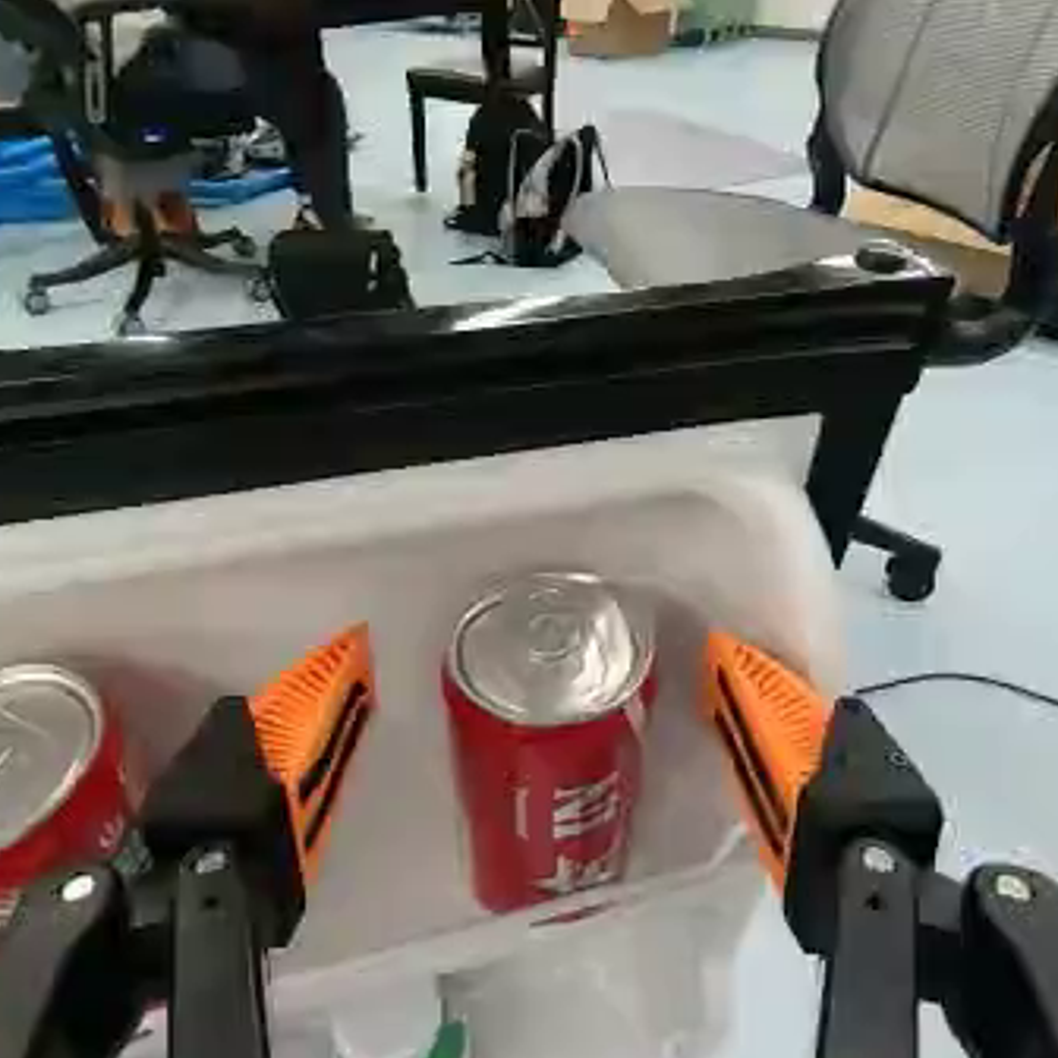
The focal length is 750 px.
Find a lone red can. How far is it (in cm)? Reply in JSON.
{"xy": [549, 810], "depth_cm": 19.7}
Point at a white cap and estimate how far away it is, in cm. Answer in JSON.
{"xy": [401, 1037], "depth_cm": 27.4}
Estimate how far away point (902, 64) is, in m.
1.029
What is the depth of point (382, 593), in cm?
20.1
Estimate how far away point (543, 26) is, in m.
3.020
